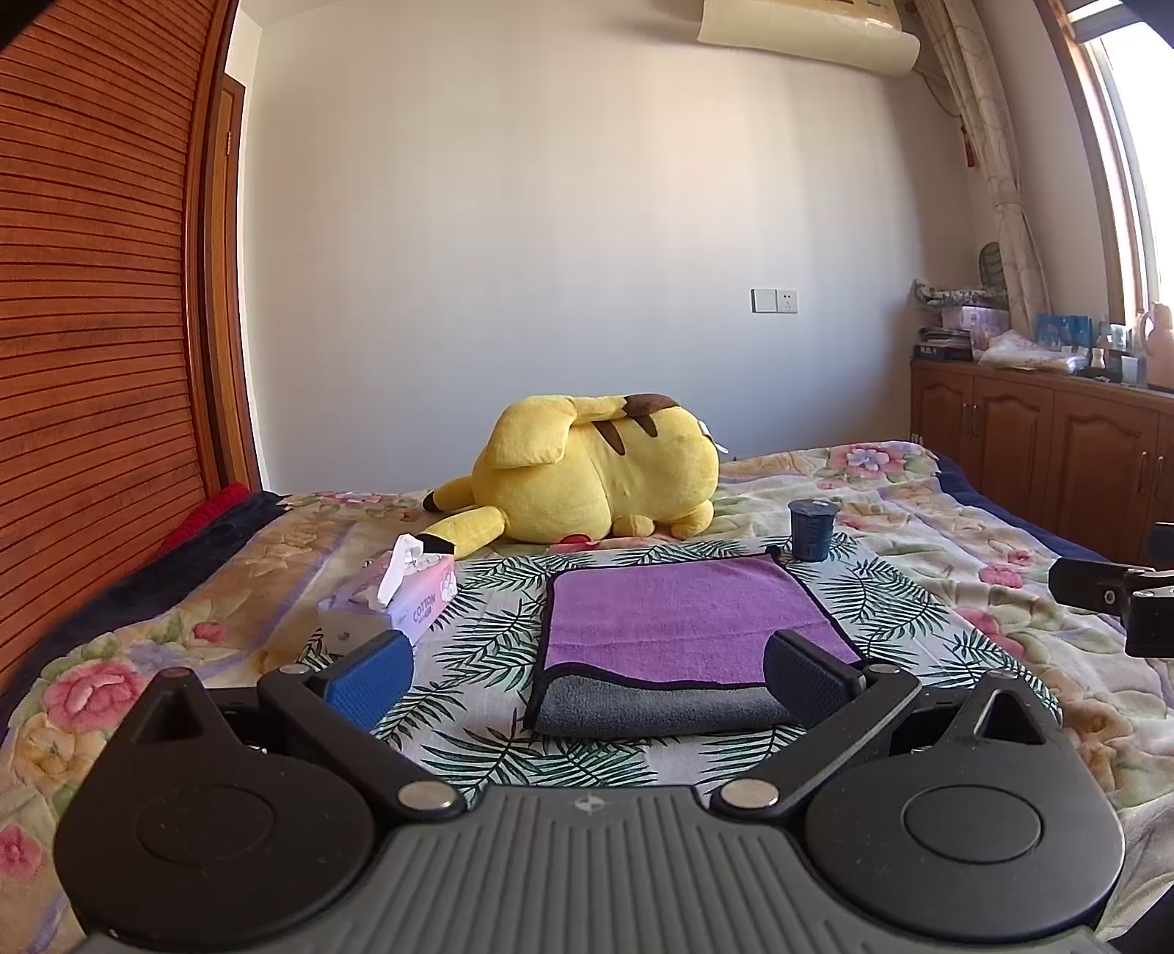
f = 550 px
### For this image, determine the depth of the palm-leaf cloth near (485, 640).
(1) 0.28m
(2) 0.15m
(3) 0.52m
(4) 0.08m
(3)

### Quick check: width of the yellow plush toy near (593, 469)?
(1) 0.14m
(2) 0.21m
(3) 0.32m
(4) 0.48m
(2)

### Length of the yellow plush toy near (593, 469) (longest side)?
(1) 0.38m
(2) 0.21m
(1)

### Depth comparison between the tissue box near (399, 597) and the dark blue cup near (814, 531): which is farther?
(1) the tissue box
(2) the dark blue cup
(2)

### Which of the yellow plush toy near (593, 469) and the towel near (682, 620) is the camera farther from?
(1) the yellow plush toy
(2) the towel
(1)

